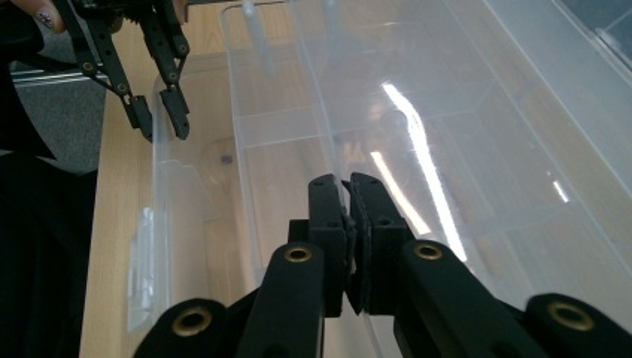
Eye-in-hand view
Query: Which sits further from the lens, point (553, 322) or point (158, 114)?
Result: Point (158, 114).
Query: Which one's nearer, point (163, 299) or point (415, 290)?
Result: Point (415, 290).
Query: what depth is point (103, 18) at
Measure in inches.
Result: 8.7 inches.
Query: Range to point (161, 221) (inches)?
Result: 8.1 inches.
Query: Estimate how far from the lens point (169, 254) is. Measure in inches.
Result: 7.8 inches.
